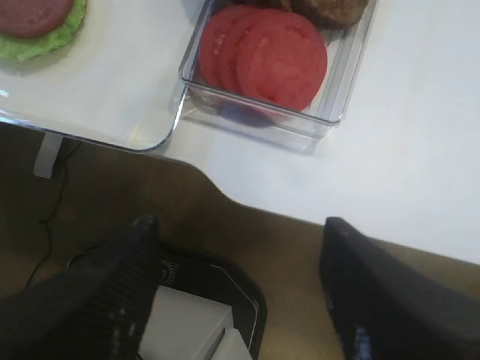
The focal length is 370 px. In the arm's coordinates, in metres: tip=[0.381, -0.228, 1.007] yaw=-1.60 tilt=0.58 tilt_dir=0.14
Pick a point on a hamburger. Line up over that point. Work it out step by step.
Hamburger: at (35, 26)
Going straight down, the gripper lands at: (276, 241)
Error right in the picture: about -0.197 m
Error up in the picture: about 0.185 m
Picture right, in the arm's axes = (cos(yaw), sin(yaw)) = (cos(-1.60), sin(-1.60)) = (-0.029, -1.000)
Picture up, in the arm's axes = (-sin(yaw), cos(yaw)) = (1.000, -0.029)
Move = error right * picture right + error up * picture up = -0.197 * (-0.029, -1.000) + 0.185 * (1.000, -0.029) = (0.191, 0.192) m
Target = tip + move = (0.381, -0.228) + (0.191, 0.192) = (0.572, -0.036) m
Distance to move = sqrt(0.191^2 + 0.192^2) = 0.271 m
Lined up to begin with (within 0.02 m)? 0.271 >= 0.02, so no
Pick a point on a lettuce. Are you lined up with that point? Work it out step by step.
Lettuce: at (16, 49)
Going straight down, the gripper lands at: (276, 241)
Error right in the picture: about -0.215 m
Error up in the picture: about 0.166 m
Picture right, in the arm's axes = (cos(yaw), sin(yaw)) = (cos(-1.60), sin(-1.60)) = (-0.029, -1.000)
Picture up, in the arm's axes = (-sin(yaw), cos(yaw)) = (1.000, -0.029)
Move = error right * picture right + error up * picture up = -0.215 * (-0.029, -1.000) + 0.166 * (1.000, -0.029) = (0.172, 0.210) m
Target = tip + move = (0.381, -0.228) + (0.172, 0.210) = (0.553, -0.018) m
Distance to move = sqrt(0.172^2 + 0.210^2) = 0.271 m
Lined up (within 0.02 m)? 0.271 >= 0.02, so no
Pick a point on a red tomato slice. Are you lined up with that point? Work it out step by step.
Red tomato slice: at (282, 59)
Going straight down, the gripper lands at: (276, 241)
Error right in the picture: about 0.017 m
Error up in the picture: about 0.140 m
Picture right, in the arm's axes = (cos(yaw), sin(yaw)) = (cos(-1.60), sin(-1.60)) = (-0.029, -1.000)
Picture up, in the arm's axes = (-sin(yaw), cos(yaw)) = (1.000, -0.029)
Move = error right * picture right + error up * picture up = 0.017 * (-0.029, -1.000) + 0.140 * (1.000, -0.029) = (0.140, -0.021) m
Target = tip + move = (0.381, -0.228) + (0.140, -0.021) = (0.521, -0.249) m
Distance to move = sqrt(0.140^2 + (-0.021)^2) = 0.142 m
Lined up (within 0.02 m)? 0.142 >= 0.02, so no
